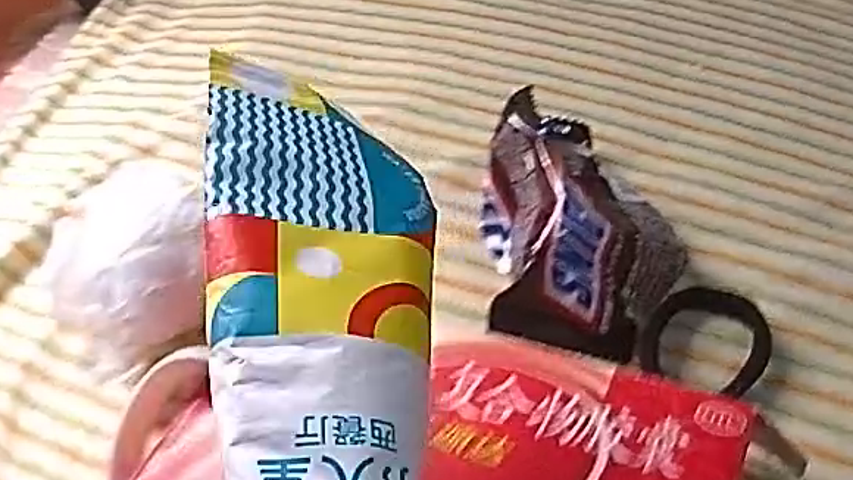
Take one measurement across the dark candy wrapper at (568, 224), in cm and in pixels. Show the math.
Actual size ~ 6.0 cm
Edge pixels: (482, 202), (688, 255)
Size in the image = sqrt((688 - 482)**2 + (255 - 202)**2) = 213 px
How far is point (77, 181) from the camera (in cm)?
31.3
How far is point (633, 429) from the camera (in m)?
0.195
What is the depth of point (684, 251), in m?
0.244
